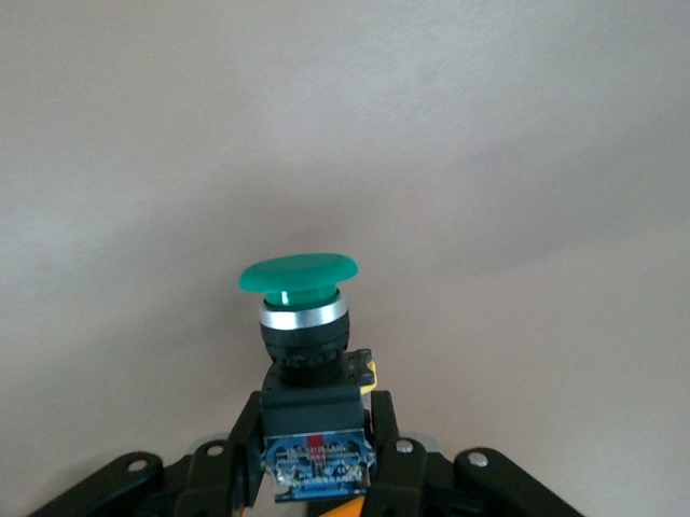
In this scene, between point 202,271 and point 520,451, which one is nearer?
point 202,271

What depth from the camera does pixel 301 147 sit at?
0.860 ft

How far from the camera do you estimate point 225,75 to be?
0.817ft

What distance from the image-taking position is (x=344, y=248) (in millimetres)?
281

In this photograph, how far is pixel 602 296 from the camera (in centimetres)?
29.6

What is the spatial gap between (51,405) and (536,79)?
0.407 metres

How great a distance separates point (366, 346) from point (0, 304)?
25.6 centimetres

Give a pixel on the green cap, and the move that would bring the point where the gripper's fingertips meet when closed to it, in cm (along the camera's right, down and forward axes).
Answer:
(297,274), offset (-0.5, -5.5, -3.3)

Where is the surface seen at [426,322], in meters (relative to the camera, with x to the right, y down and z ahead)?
(0.056, 0.045, 0.298)

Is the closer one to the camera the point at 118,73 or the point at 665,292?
the point at 118,73

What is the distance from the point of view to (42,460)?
0.322m

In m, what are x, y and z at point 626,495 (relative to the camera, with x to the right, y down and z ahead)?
(0.236, 0.199, 0.349)

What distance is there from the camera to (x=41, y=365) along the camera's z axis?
30.0cm

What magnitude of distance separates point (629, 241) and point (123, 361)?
1.205 ft

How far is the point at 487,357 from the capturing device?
307 mm

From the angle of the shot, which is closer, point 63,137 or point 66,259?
point 63,137

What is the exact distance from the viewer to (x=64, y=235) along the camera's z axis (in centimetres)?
27.4

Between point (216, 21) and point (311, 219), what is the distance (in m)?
0.129
